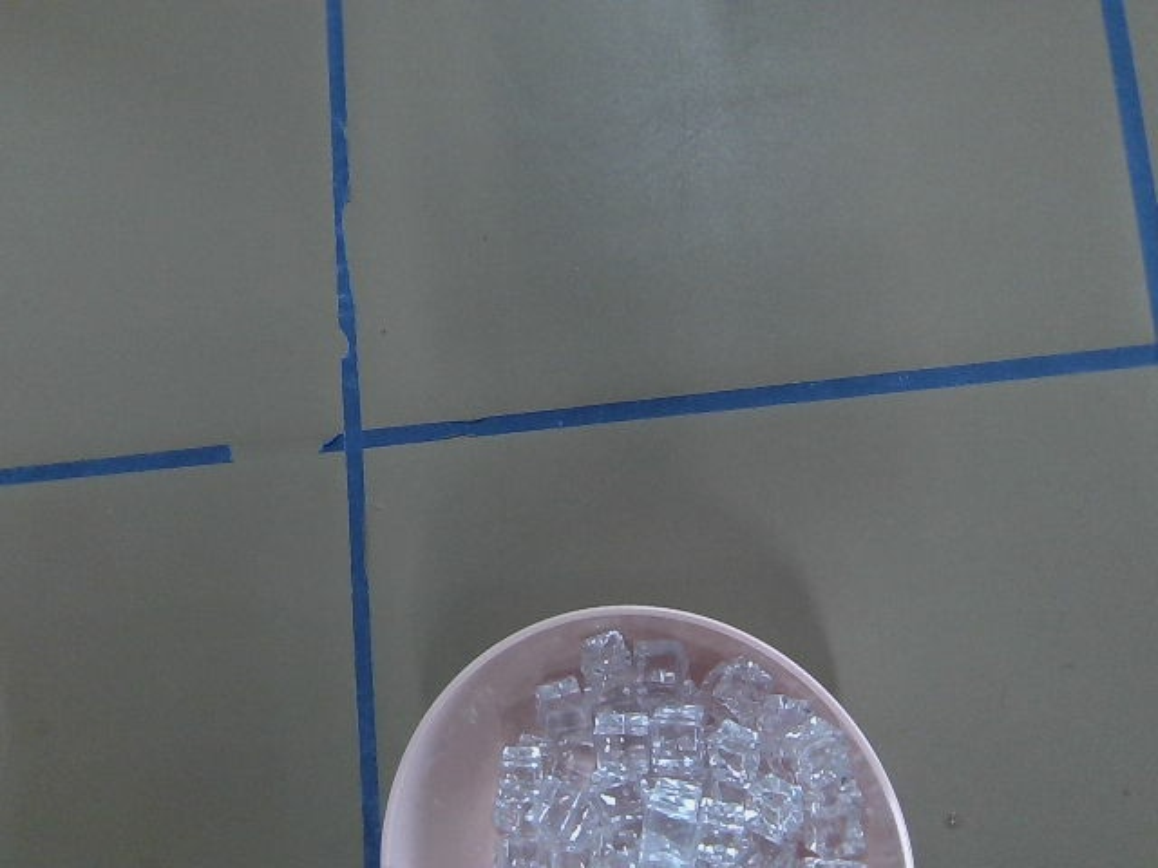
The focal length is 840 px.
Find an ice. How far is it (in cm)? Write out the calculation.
Position in the image: (677, 724)
Endpoints: (676, 706), (676, 776)
Apparent size = 776 − 706 = 70 px
Physical size ≈ 3.0 cm
Distance = focal length × physical size ÷ apparent size = 840 × 3.0 ÷ 70 = 36.0 cm
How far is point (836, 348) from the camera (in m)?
0.417
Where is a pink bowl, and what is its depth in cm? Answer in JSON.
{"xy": [436, 827], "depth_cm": 36.1}
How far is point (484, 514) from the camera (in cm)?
43.9
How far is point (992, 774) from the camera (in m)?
0.387
